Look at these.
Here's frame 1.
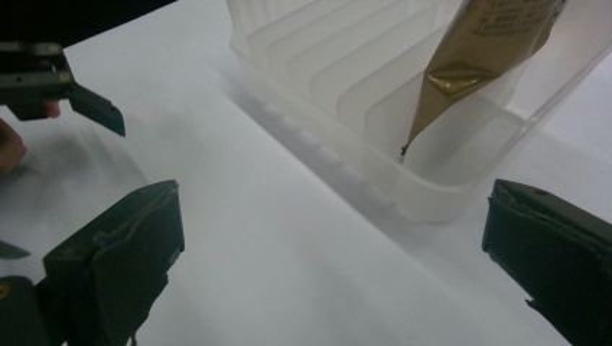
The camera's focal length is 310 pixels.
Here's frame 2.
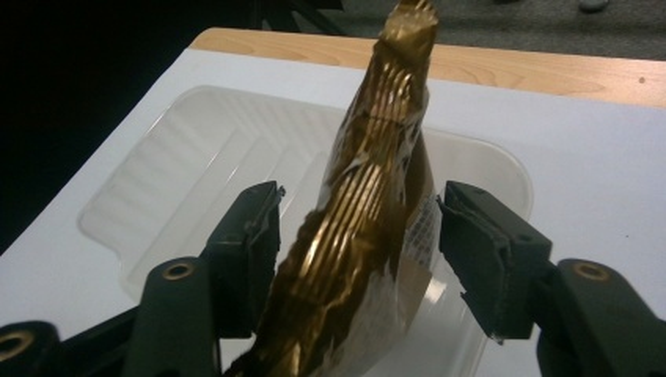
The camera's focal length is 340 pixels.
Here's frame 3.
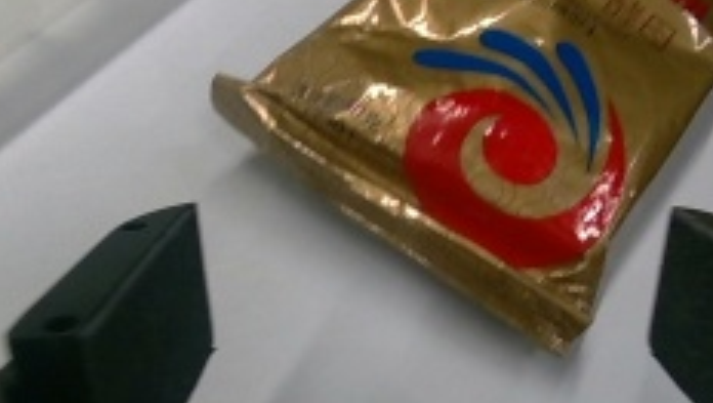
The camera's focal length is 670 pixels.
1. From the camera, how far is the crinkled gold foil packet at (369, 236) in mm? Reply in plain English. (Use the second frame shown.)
I'd estimate 66 millimetres.
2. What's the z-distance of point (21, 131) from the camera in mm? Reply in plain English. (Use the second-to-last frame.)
Estimated at 445 millimetres.
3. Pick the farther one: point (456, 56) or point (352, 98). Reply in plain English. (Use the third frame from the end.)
The more distant is point (352, 98).
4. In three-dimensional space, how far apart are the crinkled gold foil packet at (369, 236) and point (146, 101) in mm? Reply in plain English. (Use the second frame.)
It comes to 479 millimetres.
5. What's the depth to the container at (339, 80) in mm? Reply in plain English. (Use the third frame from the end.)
The container at (339, 80) sits about 211 millimetres away.
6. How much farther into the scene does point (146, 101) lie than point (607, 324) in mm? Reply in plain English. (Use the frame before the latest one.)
399 millimetres farther.
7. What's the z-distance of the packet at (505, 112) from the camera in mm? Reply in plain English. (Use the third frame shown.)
The packet at (505, 112) sits about 151 millimetres away.
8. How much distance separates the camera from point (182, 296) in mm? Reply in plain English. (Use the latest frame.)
Roughly 95 millimetres.
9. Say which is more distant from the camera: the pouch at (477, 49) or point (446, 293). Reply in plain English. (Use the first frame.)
Point (446, 293) is further away.
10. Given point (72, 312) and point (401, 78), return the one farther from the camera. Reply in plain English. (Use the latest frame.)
Farther: point (401, 78)
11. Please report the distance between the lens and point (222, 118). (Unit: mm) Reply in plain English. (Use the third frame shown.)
I'd say 179 millimetres.
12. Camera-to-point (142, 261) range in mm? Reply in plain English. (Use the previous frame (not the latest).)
Approximately 225 millimetres.
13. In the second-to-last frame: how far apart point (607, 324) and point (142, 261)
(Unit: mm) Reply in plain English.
approx 243 millimetres
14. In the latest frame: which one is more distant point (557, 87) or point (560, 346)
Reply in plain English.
Point (557, 87) is further.
